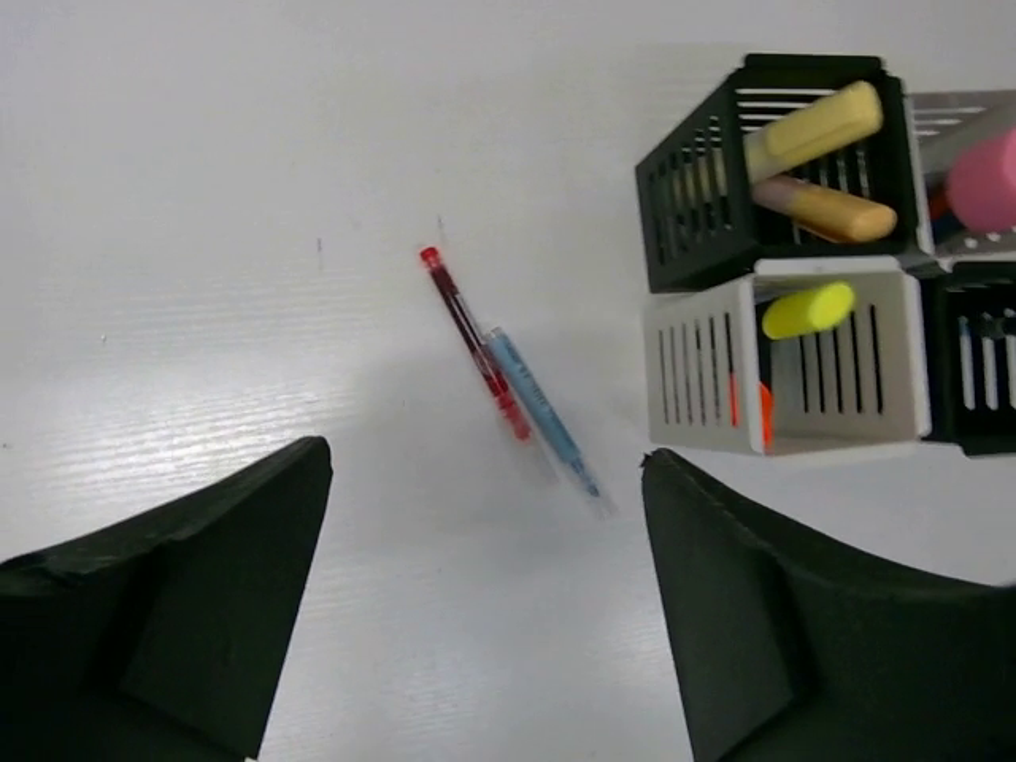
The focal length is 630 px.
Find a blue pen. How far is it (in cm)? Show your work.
Location: (510, 361)
Edges: (490, 330), (595, 497)
Span in the image = √((595 - 490)² + (497 - 330)²) = 197 px
True span ≈ 10.7 cm
Distance from the camera = focal length · true span / span in the image = 630 · 10.7 / 197 = 34.2 cm
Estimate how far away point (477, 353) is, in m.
0.33
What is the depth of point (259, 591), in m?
0.11
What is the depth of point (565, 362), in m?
0.34
